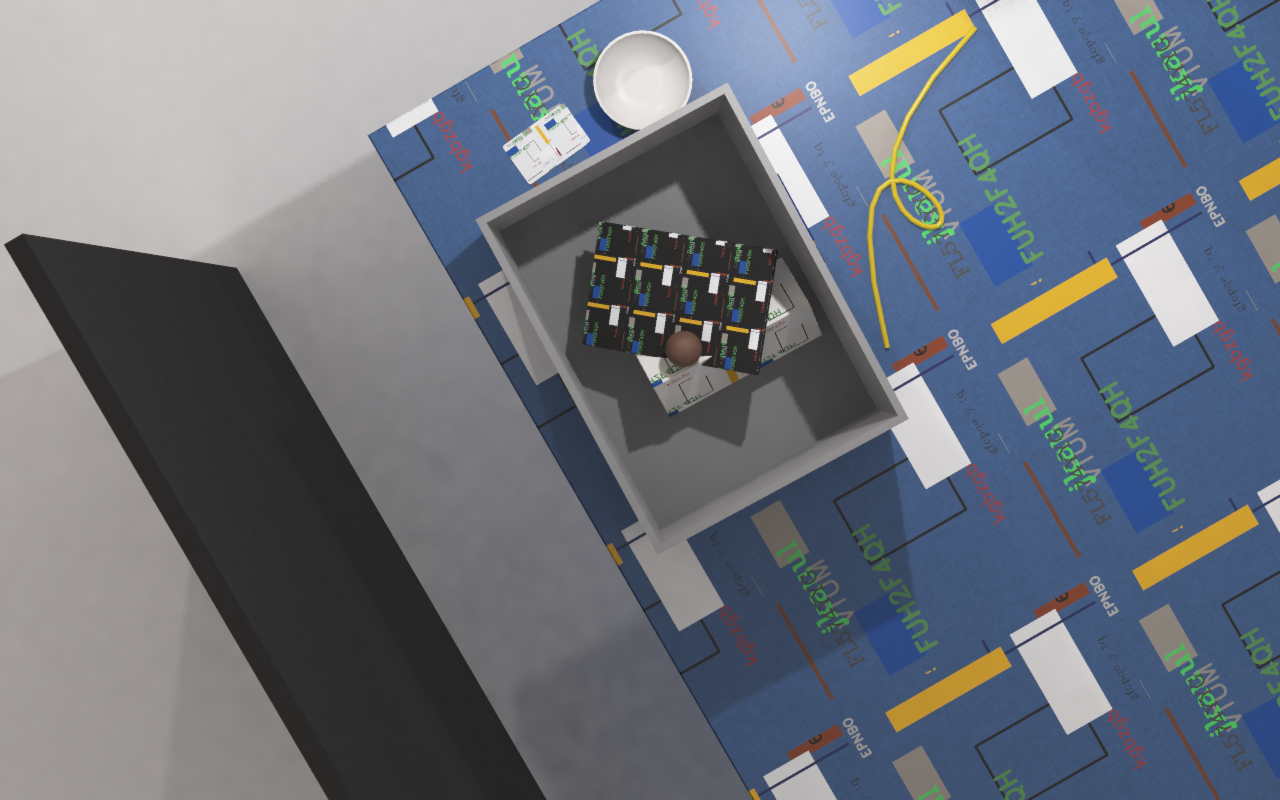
- Checking: how far is pixel 283,558 from my camera right now?
- 2.5 metres
- From where this photo was taken, how far away is pixel 682,150?
- 2.7 metres
- Say how far the bowl at 642,78 is from pixel 682,150.
- 0.1 metres
- What is the depth value of the bowl at 642,78?
- 2.7 metres
- i need the depth for the ball at 683,348
- 2.6 metres
